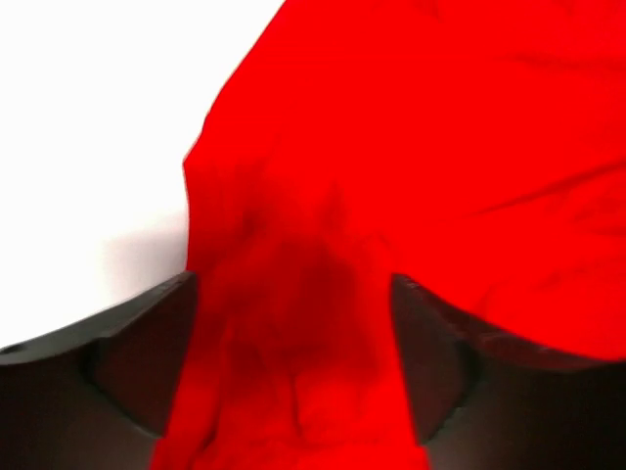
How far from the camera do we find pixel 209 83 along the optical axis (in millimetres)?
202

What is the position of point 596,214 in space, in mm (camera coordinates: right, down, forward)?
(189, -15, 247)

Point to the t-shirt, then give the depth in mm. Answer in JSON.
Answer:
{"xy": [293, 323], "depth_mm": 228}

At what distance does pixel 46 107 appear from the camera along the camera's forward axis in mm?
192

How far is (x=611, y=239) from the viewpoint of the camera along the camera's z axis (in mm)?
252

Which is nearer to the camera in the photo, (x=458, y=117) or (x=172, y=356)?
(x=172, y=356)

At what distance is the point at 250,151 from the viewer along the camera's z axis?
20.5 cm

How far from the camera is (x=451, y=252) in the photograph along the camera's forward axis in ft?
0.769

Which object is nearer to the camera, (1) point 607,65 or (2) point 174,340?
(2) point 174,340

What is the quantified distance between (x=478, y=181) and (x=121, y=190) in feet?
0.663

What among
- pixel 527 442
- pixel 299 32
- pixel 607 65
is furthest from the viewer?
pixel 607 65

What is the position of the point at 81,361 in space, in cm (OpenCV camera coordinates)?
(-4.4, 2.4, 7.5)

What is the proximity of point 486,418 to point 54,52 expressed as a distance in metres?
0.234

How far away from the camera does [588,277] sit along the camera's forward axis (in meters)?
0.254

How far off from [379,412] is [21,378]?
9.12 inches

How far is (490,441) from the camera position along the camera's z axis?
7.0 cm

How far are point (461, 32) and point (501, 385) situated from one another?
0.204 meters

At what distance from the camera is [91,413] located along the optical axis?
0.079m
